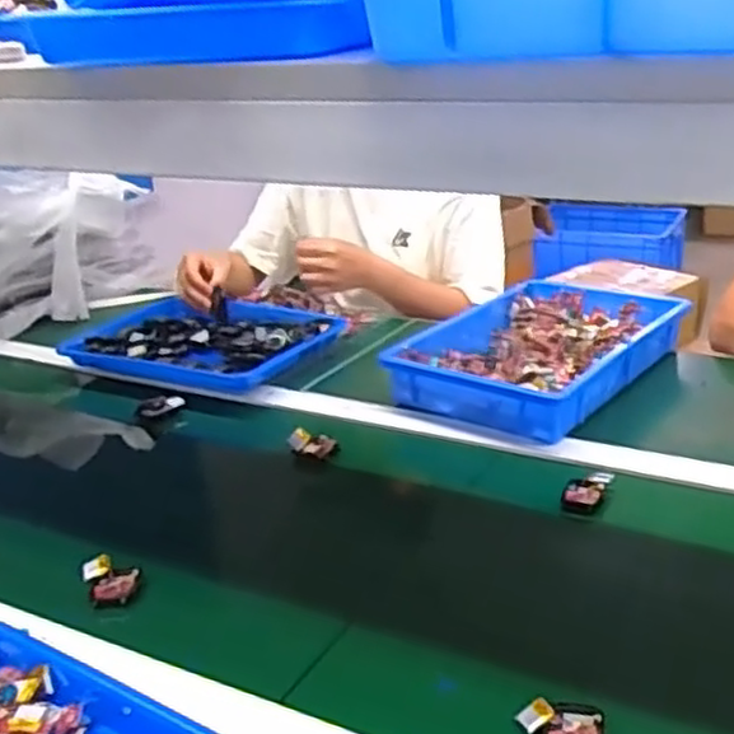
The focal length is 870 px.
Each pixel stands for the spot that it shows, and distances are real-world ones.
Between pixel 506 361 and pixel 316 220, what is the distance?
21.09 inches

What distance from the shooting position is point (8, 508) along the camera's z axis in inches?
50.85

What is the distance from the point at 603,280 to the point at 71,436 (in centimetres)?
170.8

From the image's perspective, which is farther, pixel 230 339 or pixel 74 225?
pixel 74 225

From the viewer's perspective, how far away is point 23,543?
4.360 ft

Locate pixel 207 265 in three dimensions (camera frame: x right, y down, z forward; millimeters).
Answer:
(-217, -141, 1243)

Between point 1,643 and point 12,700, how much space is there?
64mm

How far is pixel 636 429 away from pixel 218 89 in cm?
71.2

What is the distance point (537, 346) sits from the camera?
3.229ft

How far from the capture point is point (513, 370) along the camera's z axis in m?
0.971

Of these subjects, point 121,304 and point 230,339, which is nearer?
point 230,339

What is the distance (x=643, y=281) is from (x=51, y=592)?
1.808 meters

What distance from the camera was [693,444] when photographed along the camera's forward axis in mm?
944

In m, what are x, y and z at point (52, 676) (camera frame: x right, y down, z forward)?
(-0.211, 0.211, 0.610)

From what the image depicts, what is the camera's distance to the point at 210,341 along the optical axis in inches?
45.63

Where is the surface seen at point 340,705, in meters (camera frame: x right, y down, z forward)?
(-0.016, 0.229, 0.587)

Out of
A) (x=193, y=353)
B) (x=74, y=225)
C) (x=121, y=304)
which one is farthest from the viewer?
(x=121, y=304)

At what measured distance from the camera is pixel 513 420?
906mm

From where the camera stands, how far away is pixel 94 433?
1.451 meters

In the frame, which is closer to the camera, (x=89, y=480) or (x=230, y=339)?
(x=230, y=339)

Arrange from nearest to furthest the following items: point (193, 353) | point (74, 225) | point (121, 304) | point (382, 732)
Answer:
point (382, 732) → point (193, 353) → point (74, 225) → point (121, 304)

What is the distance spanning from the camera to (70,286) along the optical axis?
1338 mm

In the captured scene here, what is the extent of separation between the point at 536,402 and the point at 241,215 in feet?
2.790
